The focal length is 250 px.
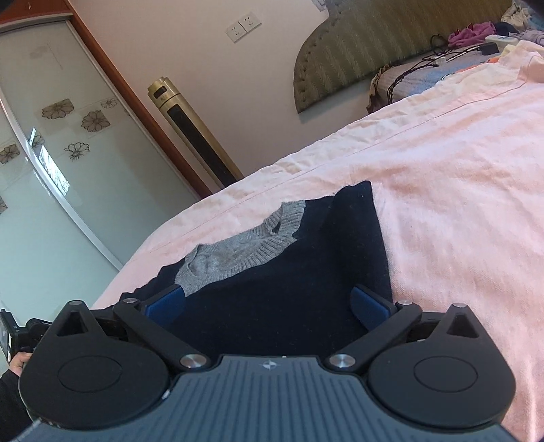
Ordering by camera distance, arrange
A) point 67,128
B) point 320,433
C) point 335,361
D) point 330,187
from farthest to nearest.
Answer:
point 67,128 > point 330,187 > point 335,361 > point 320,433

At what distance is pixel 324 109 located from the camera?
3.571 feet

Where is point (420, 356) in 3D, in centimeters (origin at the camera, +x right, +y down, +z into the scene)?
(4.0, 3.4, 5.3)

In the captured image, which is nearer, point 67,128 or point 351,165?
point 351,165

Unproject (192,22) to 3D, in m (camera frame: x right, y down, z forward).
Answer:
(-0.383, -1.044, 0.921)

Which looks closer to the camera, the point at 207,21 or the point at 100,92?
the point at 207,21

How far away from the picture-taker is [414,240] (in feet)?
0.481

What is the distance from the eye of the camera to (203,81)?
3.648 ft

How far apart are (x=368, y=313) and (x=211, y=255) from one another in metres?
0.243

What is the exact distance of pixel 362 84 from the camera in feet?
3.198

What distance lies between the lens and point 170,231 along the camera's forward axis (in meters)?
0.617

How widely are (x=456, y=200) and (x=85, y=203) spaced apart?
3.745ft

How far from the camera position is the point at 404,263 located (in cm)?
13.9

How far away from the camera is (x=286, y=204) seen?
289mm

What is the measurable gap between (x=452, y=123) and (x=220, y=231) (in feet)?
1.167

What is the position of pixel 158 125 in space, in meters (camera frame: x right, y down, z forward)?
(-0.647, -0.609, 1.298)

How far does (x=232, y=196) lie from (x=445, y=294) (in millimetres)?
452

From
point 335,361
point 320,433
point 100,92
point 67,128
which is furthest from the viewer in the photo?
point 100,92

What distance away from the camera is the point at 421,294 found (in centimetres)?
11.5

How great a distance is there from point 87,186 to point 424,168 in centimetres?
115.8

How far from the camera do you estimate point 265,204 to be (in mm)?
363

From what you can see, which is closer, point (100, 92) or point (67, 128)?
point (67, 128)

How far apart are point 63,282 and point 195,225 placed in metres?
0.621
